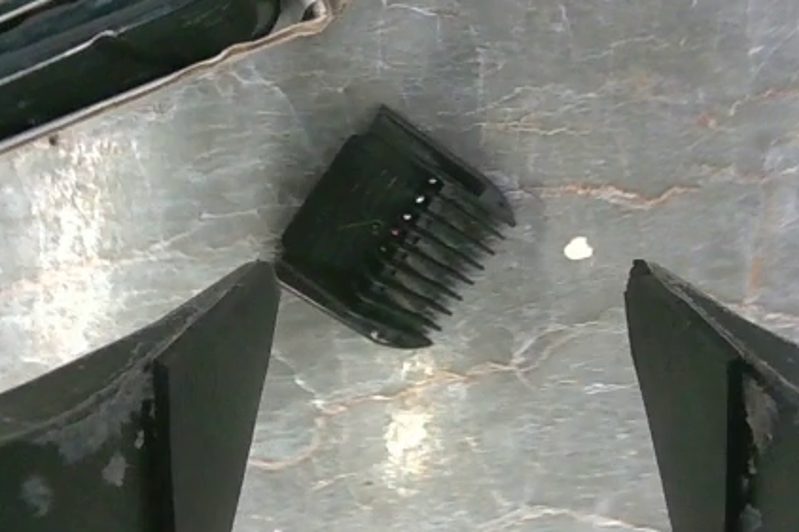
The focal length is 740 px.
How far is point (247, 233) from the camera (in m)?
0.182
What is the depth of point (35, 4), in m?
0.121
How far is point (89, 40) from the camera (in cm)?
11.8
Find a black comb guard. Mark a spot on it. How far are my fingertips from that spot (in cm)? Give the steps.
Where the fingertips would meet: at (450, 281), depth: about 14.9 cm
Black comb guard: at (398, 224), depth: about 17.8 cm
Ahead = object depth - fingertip depth = 17.8 - 14.9 = 2.9 cm
Right of the fingertips: about -1.3 cm
Down from the fingertips: about -1.0 cm
Straight-line distance = sqrt(ahead^2 + right^2 + down^2) = sqrt(2.9^2 + (-1.3)^2 + (-1.0)^2) = 3.3 cm
